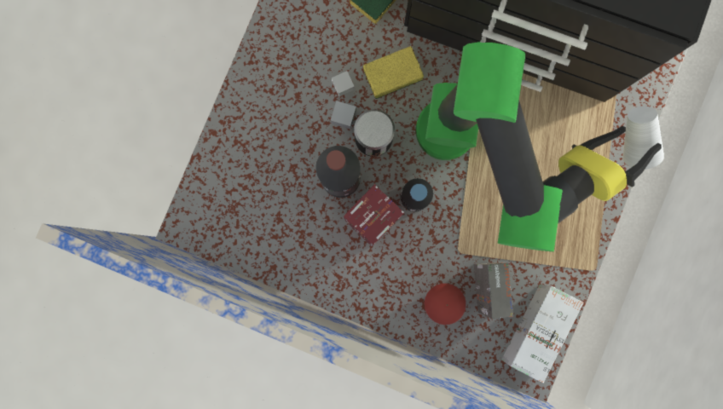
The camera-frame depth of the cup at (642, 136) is 138 cm.
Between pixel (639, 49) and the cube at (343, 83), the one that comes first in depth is pixel (639, 49).
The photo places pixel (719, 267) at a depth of 192 cm.
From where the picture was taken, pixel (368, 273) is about 164 cm away.
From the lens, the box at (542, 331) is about 153 cm away.
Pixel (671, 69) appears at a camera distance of 166 cm.
